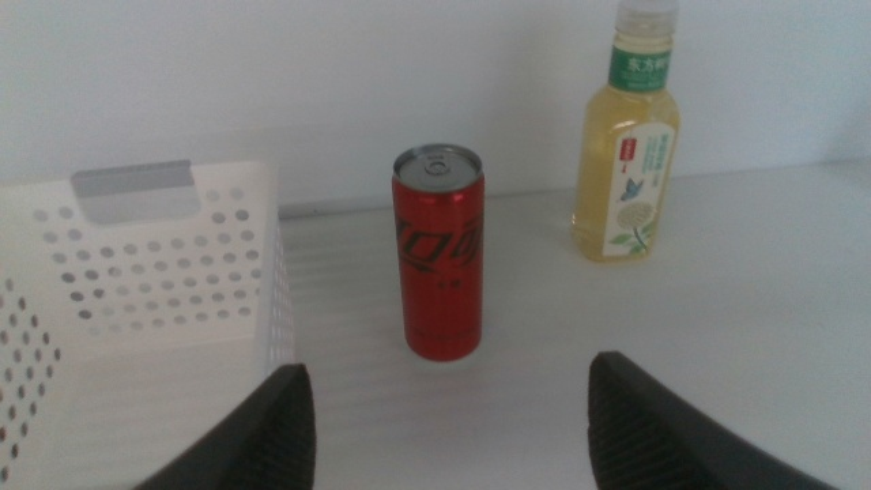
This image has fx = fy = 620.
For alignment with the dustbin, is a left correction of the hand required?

Yep

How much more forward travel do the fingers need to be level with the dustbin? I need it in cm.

28.0 centimeters

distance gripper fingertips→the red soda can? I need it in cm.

24.1 centimeters

